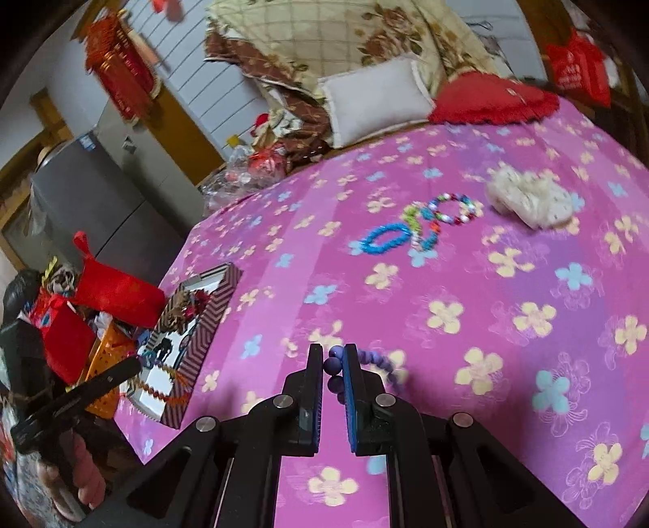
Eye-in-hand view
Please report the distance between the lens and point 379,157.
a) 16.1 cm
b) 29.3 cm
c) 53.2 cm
c
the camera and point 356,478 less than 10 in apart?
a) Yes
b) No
a
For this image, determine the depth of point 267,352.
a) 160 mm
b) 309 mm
b
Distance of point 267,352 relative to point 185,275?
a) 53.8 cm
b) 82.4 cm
a
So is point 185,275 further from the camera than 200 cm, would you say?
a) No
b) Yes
a
